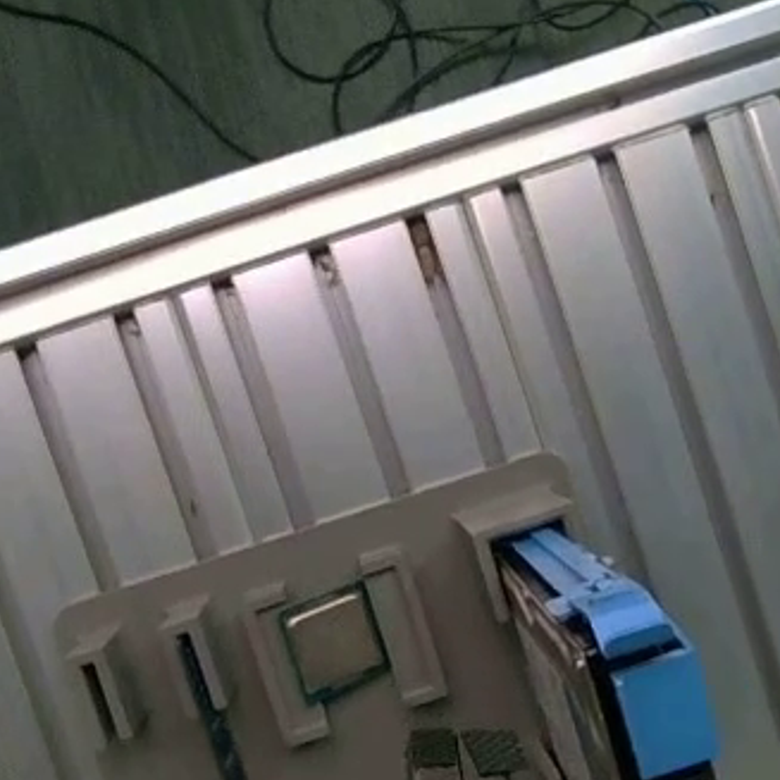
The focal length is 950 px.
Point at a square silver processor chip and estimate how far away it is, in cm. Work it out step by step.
Pixel: (335, 642)
Edge pixels: (320, 600), (349, 688)
Size in the image = √((349 − 320)² + (688 − 600)²) = 93 px
Physical size ≈ 3.6 cm
Depth = focal length × physical size / size in the image = 950 × 3.6 / 93 = 36.8 cm
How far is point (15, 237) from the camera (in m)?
1.179
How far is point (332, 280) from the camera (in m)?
0.379
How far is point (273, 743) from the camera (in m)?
0.367
